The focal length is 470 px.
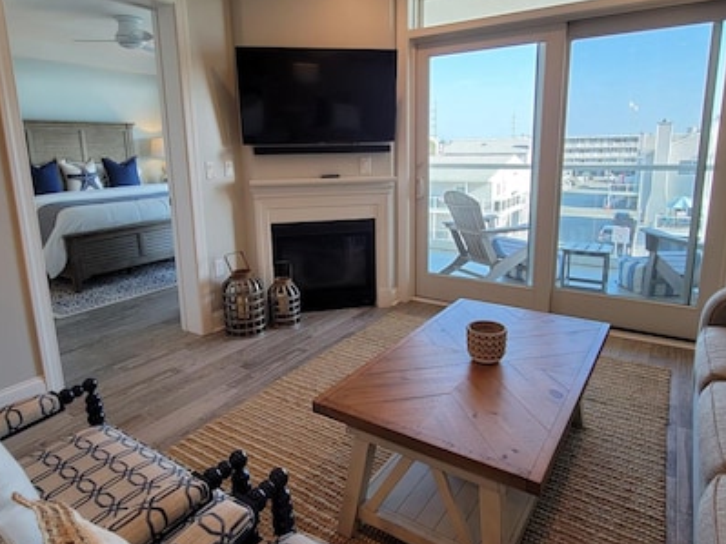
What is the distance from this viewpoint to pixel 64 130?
249 inches

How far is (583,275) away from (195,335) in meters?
2.77

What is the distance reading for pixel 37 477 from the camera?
125 centimetres

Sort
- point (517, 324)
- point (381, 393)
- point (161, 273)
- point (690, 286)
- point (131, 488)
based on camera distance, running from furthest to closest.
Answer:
point (161, 273), point (690, 286), point (517, 324), point (381, 393), point (131, 488)

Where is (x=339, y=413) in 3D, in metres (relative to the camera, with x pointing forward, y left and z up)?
(1.51, 0.07, -0.44)

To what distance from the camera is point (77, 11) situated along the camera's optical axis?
4.35m

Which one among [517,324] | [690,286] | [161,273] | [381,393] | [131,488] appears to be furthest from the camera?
[161,273]

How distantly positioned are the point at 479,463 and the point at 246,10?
3238mm

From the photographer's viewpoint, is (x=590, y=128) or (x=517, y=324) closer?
(x=517, y=324)

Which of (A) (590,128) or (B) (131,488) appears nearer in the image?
(B) (131,488)

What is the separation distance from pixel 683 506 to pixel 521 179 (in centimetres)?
222

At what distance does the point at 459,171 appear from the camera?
3.61 meters

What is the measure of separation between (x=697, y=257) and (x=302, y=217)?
2.65 meters

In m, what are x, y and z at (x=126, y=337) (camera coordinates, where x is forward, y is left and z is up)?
(3.40, 1.68, -0.45)

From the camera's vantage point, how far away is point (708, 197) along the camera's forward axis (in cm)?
279

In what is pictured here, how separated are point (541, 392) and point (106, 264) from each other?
172 inches

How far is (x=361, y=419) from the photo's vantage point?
1.47 meters

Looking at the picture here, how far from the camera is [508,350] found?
1914mm

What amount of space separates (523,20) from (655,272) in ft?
6.11

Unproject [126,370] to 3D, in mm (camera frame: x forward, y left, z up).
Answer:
(2900, 1425, -584)

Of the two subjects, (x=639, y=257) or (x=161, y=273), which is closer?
(x=639, y=257)

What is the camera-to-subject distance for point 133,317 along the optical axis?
380cm

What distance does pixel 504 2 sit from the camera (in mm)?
3173
